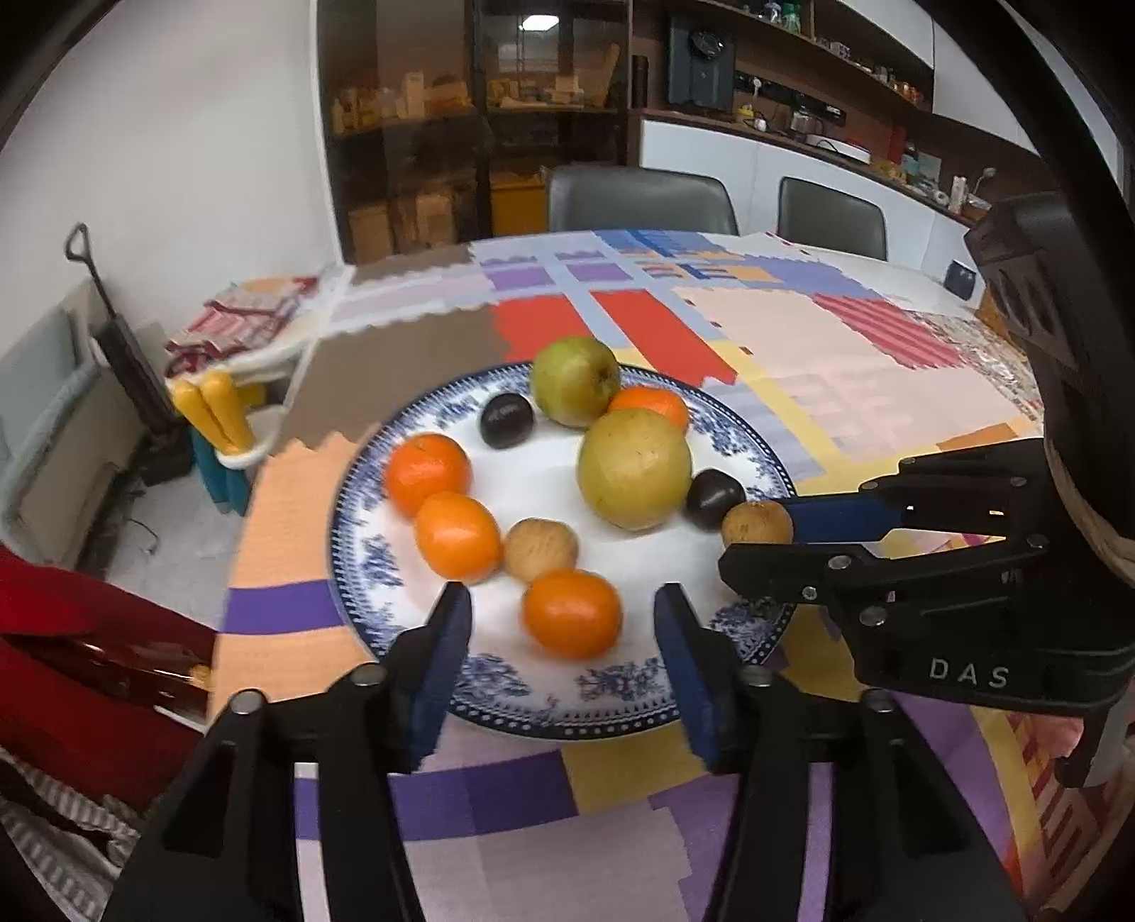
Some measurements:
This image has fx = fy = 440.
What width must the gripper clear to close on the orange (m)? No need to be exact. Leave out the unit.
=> 0.03
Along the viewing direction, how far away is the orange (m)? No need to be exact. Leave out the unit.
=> 0.13
